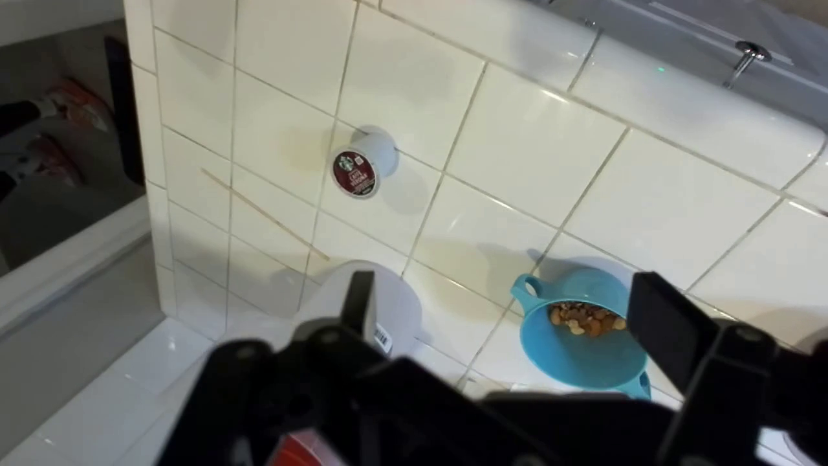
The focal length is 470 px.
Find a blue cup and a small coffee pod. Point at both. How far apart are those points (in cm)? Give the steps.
Blue cup: at (599, 363), depth: about 40.8 cm
Small coffee pod: at (363, 160), depth: about 38.8 cm
Gap in the image plane: about 26.3 cm
Depth gap = 40.8 - 38.8 = 2.0 cm
Distance = sqrt(gap in the image plane^2 + depth gap^2) = sqrt(26.3^2 + 2.0^2) = 26.4 cm
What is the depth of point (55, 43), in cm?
178.0
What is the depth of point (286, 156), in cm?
48.2
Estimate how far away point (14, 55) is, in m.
1.896
